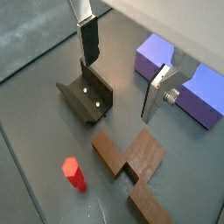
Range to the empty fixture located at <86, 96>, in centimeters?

36.3 centimeters.

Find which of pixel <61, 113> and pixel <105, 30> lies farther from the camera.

Pixel <105, 30>.

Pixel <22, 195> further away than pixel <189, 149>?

No.

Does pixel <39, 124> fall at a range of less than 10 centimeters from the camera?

No.

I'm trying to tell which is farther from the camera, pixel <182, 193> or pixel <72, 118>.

Pixel <72, 118>.

